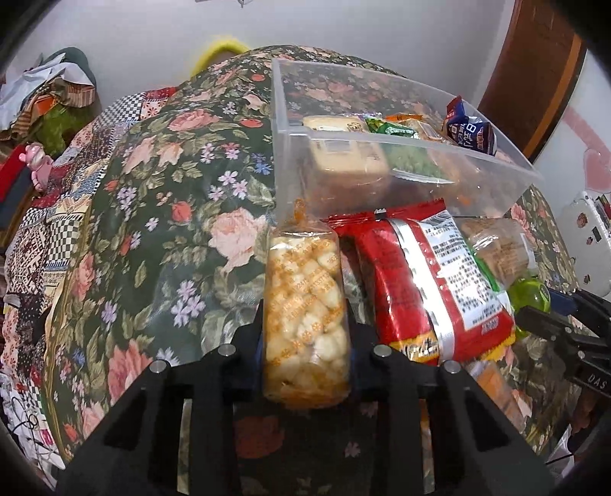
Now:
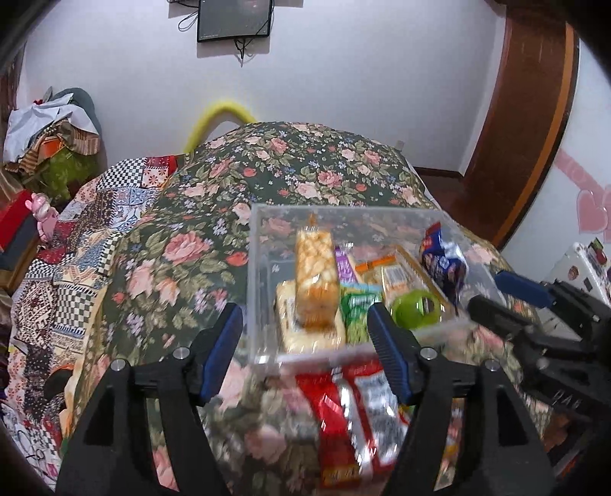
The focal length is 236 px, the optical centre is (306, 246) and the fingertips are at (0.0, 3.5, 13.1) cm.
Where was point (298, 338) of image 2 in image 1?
[333, 158]
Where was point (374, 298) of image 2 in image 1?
[413, 134]
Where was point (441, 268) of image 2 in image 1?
[468, 133]
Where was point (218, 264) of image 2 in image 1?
[229, 125]
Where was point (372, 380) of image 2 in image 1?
[434, 220]
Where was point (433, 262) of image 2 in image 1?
[459, 130]
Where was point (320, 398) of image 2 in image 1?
[367, 233]
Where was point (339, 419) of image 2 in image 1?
[398, 261]
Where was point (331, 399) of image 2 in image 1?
[382, 235]
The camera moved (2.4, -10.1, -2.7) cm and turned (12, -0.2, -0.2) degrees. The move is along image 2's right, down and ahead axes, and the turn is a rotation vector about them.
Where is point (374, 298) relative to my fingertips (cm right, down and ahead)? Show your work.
Same point in image 1: (413, 134)
Lens distortion: too large to triangulate
Depth by eye ≈ 20.3 cm
Right of the camera ≈ 6.2 cm
Down from the camera ≈ 4.7 cm
Offset = (right, down, depth) - fingertips = (6.2, 4.7, 20.3) - (0.0, 3.5, 13.1) = (6.2, 1.2, 7.2) cm
Would the fingertips close on that exact spot? no
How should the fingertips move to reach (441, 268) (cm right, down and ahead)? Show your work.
Same point in image 1: (468, 133)
Lens distortion: too large to triangulate
Depth by eye ≈ 22.5 cm
Right of the camera ≈ 14.7 cm
Down from the camera ≈ 2.3 cm
Offset = (right, down, depth) - fingertips = (14.7, 2.3, 22.5) - (0.0, 3.5, 13.1) = (14.7, -1.2, 9.4) cm
Would the fingertips close on that exact spot? no
